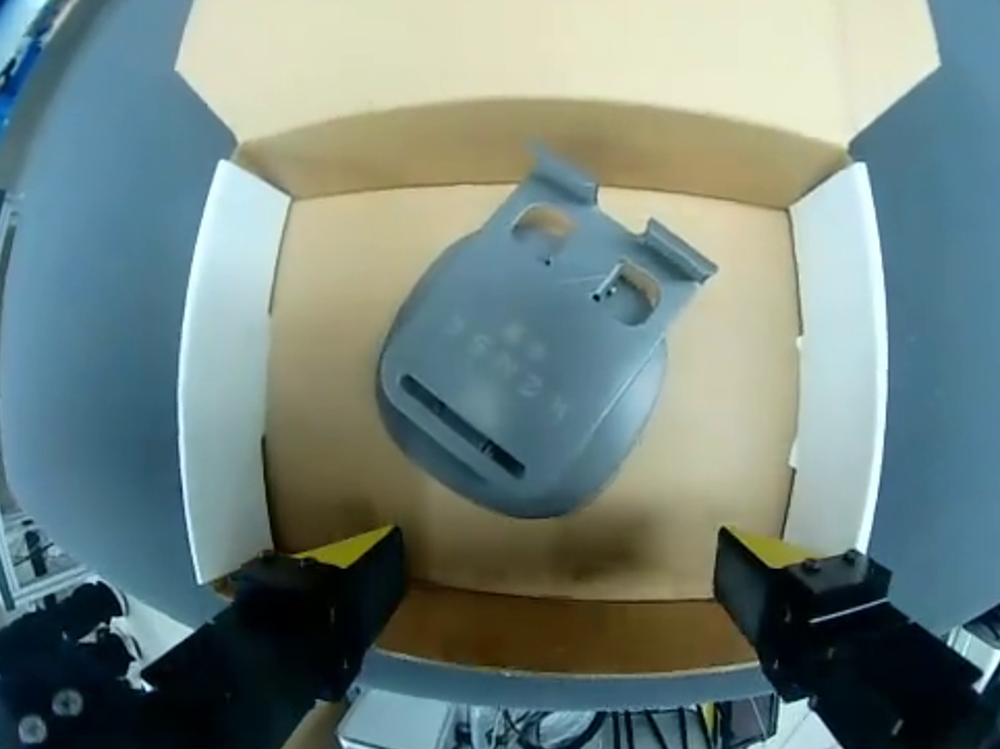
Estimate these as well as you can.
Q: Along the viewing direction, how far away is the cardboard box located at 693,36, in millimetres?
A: 87 millimetres
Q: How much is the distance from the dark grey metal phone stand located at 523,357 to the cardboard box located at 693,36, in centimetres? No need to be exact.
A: 11 centimetres
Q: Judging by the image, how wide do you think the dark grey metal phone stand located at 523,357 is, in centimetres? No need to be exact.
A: 8 centimetres
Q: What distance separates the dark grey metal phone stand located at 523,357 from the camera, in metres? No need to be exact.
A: 0.12 metres
